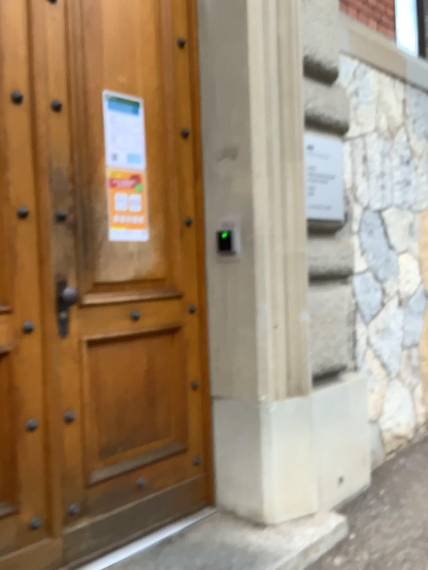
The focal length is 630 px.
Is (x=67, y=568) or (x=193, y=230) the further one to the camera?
(x=193, y=230)

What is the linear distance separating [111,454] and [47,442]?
1.09 ft

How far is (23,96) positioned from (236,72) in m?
0.98

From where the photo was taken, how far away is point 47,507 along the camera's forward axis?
2330 mm

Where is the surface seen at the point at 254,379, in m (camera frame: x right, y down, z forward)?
(0.18, 0.41, 2.76)

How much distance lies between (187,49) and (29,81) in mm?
934

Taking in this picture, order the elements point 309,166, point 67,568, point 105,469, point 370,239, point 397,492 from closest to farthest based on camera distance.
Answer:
point 67,568
point 105,469
point 309,166
point 397,492
point 370,239

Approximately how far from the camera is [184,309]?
9.45 feet

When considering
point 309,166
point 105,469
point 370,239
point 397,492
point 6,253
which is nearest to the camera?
point 6,253

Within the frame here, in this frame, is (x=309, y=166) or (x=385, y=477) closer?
(x=309, y=166)

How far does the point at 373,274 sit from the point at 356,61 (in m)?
1.22

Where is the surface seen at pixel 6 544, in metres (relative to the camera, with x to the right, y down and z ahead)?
(-0.72, 0.90, 2.19)

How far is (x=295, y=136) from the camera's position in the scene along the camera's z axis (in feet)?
9.32

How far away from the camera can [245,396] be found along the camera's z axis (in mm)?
2816

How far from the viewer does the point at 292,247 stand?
2816mm

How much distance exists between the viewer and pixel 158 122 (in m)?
2.79

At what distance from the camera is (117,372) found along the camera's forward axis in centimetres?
261

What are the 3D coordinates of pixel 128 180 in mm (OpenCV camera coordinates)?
(-360, -442, 2661)

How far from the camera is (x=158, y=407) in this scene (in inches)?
109

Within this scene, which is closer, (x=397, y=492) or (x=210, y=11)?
(x=210, y=11)

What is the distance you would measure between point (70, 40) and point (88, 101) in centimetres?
23

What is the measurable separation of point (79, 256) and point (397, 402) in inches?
97.0

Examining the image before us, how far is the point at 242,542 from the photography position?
266 cm
